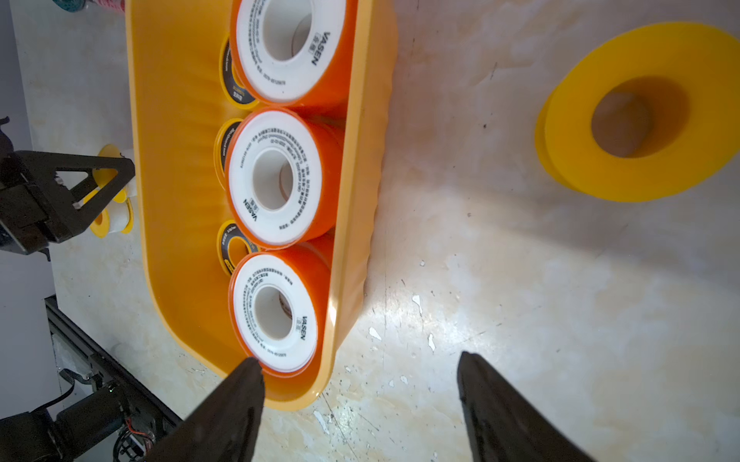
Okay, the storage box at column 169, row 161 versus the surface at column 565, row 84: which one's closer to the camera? surface at column 565, row 84
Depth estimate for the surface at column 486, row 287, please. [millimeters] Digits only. 153
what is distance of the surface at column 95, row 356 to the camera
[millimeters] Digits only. 439
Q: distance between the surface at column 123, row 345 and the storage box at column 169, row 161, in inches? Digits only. 14.7
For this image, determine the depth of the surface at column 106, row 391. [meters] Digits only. 0.389
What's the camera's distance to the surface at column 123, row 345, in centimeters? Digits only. 39.6
